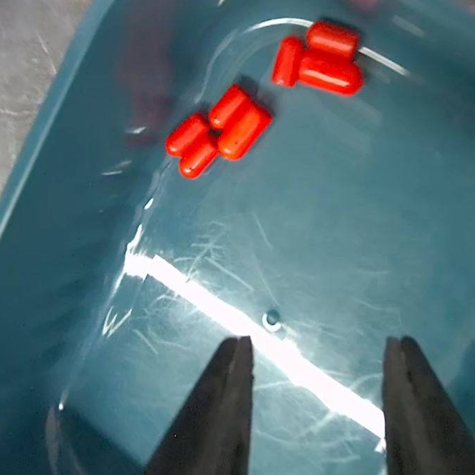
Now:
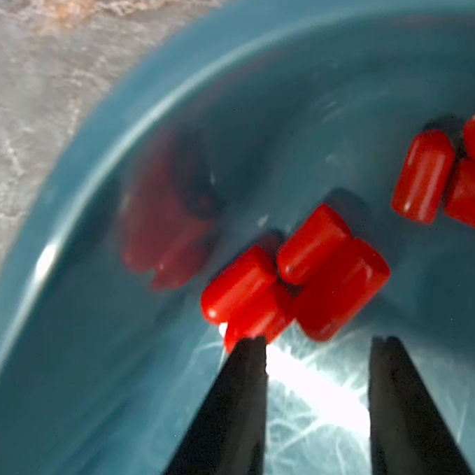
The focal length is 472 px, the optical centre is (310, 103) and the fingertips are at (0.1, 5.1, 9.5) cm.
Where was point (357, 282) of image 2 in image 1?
[253, 124]
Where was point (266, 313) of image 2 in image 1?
[204, 147]
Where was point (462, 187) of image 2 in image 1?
[305, 64]
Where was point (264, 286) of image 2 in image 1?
[202, 131]
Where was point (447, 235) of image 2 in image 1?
[300, 93]
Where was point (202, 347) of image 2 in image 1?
[166, 174]
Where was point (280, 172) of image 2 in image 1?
[208, 67]
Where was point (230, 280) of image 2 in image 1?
[182, 130]
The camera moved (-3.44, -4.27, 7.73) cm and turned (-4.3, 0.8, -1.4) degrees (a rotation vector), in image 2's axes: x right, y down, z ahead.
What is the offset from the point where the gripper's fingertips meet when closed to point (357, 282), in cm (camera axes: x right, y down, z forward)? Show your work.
Match in image 1: (253, 124)
Lens distortion: small
Without the rotation = (253, 124) rotated by (4.3, -0.8, 1.4) degrees = (246, 87)
Disparity in y = 87 − 282 = -195 px
Pixels from centre = 87 − 103 = -16 px
Depth = (focal length × move down − pixels from centre × move ahead) / disparity = (472 × (-4.27) − (-16) × 7.73) / (-195) = (-2015.44 − (-123.68)) / (-195) = -1891.76 / (-195) = 9.7 cm
Right of the camera ≈ 1.0 cm
Down from the camera ≈ 3.4 cm
From the fingertips = (right, down, depth) − fingertips = (1.0, 3.4, 9.7) − (0.1, 5.1, 9.5) = (0.9, -1.7, 0.2) cm
Between the fingers? maybe
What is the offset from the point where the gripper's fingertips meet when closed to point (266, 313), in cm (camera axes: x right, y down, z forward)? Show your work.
Match in image 1: (204, 147)
Lens distortion: small
Without the rotation = (204, 147) rotated by (4.3, -0.8, 1.4) degrees = (197, 109)
Disparity in y = 109 − 313 = -204 px
Pixels from centre = 109 − 103 = 6 px
Depth = (focal length × move down − pixels from centre × move ahead) / disparity = (472 × (-4.27) − 6 × 7.73) / (-204) = (-2015.44 − 46.38) / (-204) = -2061.82 / (-204) = 10.1 cm
Right of the camera ≈ -0.9 cm
Down from the camera ≈ 4.2 cm
From the fingertips = (right, down, depth) − fingertips = (-0.9, 4.2, 10.1) − (0.1, 5.1, 9.5) = (-1.0, -0.9, 0.6) cm
Between the fingers? maybe
